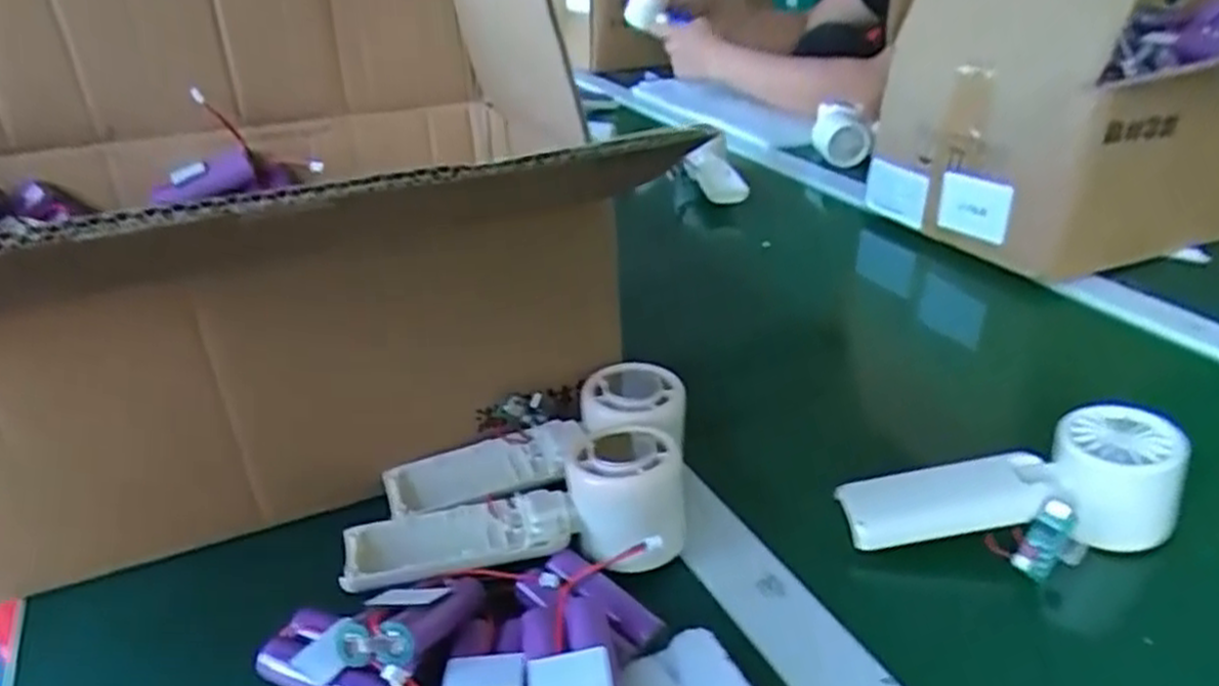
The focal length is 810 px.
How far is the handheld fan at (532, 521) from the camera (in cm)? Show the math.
Opposite edges: (343, 532), (684, 508)
Physical span ≈ 16.7 cm
Apparent span = √((684 − 343)² + (532 − 508)²) = 342 px
Distance = focal length × physical span / apparent span = 810 × 16.7 / 342 = 39.6 cm
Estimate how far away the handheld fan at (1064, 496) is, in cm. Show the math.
Opposite edges: (853, 547), (1191, 451)
Physical span ≈ 18.0 cm
Apparent span = √((1191 − 853)² + (547 − 451)²) = 351 px
Distance = focal length × physical span / apparent span = 810 × 18.0 / 351 = 41.5 cm
